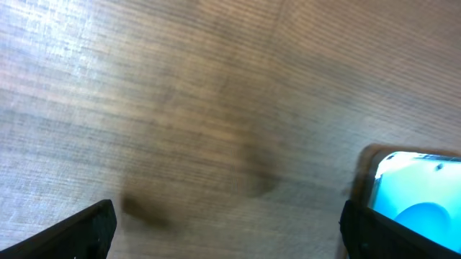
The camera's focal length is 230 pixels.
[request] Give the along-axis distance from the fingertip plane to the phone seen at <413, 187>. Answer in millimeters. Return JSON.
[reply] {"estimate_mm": 27}
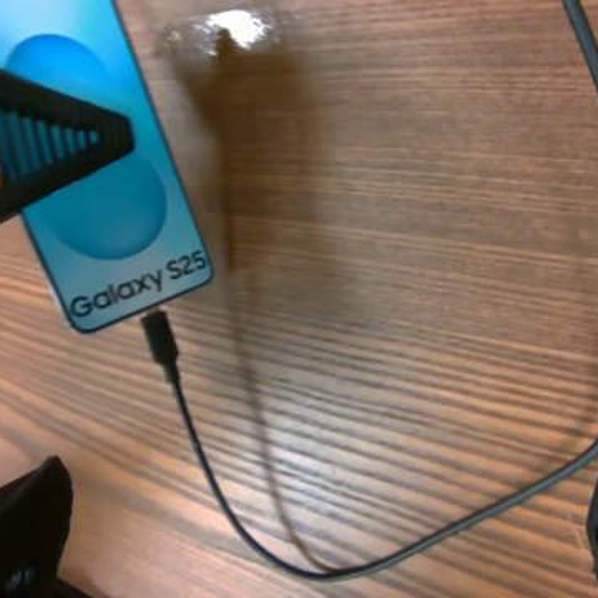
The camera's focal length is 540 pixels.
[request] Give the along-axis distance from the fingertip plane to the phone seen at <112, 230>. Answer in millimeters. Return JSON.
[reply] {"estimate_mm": 142}
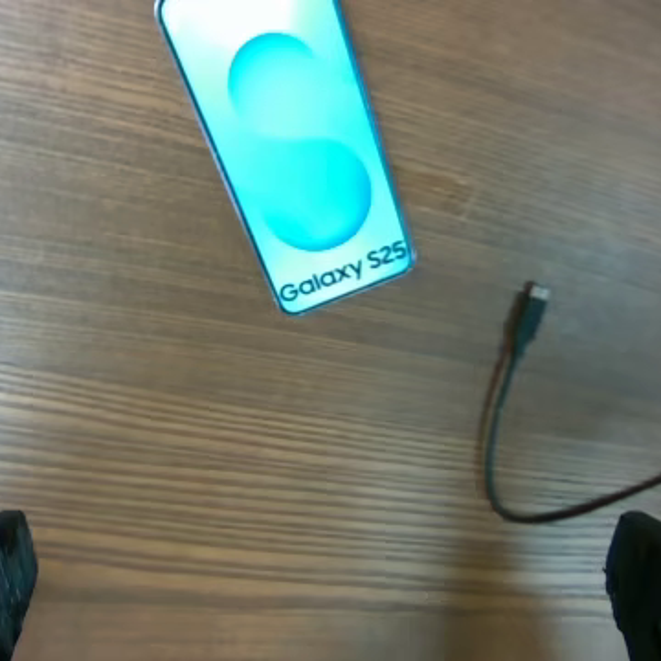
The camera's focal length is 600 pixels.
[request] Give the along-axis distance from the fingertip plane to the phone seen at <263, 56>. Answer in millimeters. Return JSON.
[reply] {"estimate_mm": 194}
